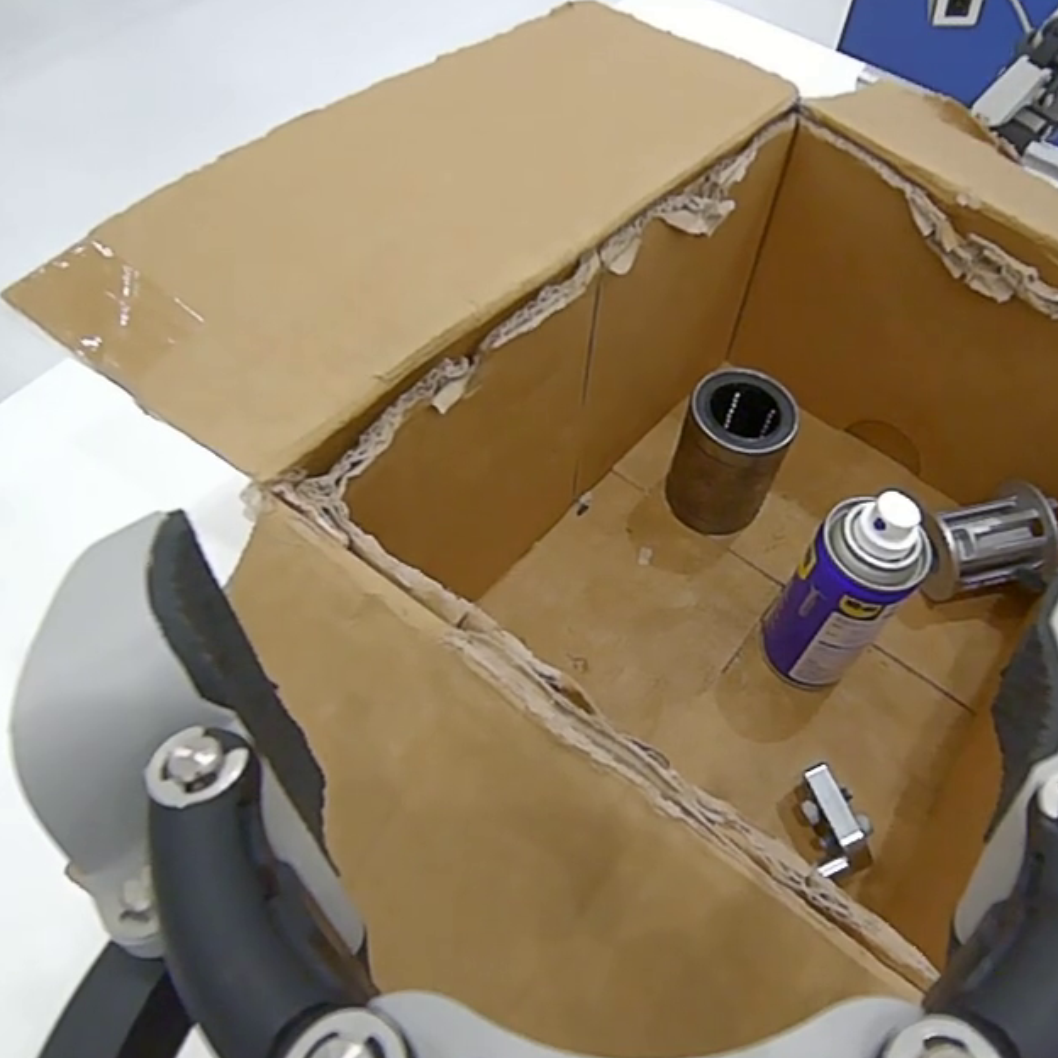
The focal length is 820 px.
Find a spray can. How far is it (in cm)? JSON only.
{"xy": [848, 590], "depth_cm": 31.1}
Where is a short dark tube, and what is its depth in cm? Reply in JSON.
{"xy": [736, 451], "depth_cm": 35.9}
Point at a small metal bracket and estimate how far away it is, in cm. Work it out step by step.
Pixel: (835, 821)
Edge pixels: (818, 763), (849, 872)
Span in the image = sqrt((849 - 818)^2 + (872 - 763)^2) = 113 px
Real span ≈ 4.3 cm
Depth = focal length * real span / span in the image = 820 * 4.3 / 113 = 31.2 cm
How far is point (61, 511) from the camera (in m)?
0.375
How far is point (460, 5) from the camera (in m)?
2.063
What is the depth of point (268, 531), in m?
0.208
